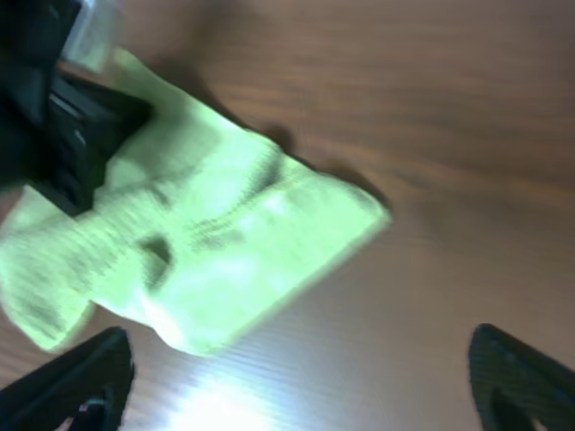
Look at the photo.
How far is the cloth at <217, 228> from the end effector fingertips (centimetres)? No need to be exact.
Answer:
Approximately 19 centimetres
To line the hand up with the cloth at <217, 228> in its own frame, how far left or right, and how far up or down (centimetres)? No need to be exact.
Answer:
6 centimetres left, then 5 centimetres down
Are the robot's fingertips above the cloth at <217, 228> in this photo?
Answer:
No
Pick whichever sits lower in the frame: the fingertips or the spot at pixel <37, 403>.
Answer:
The spot at pixel <37, 403>
